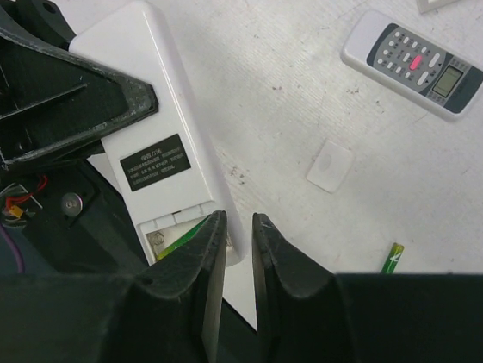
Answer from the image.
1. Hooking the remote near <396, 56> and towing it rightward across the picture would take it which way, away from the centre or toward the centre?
Away from the centre.
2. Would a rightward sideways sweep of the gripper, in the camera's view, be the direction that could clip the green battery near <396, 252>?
Yes.
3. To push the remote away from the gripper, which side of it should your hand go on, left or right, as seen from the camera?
Left.
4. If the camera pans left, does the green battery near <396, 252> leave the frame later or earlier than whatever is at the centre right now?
Earlier.
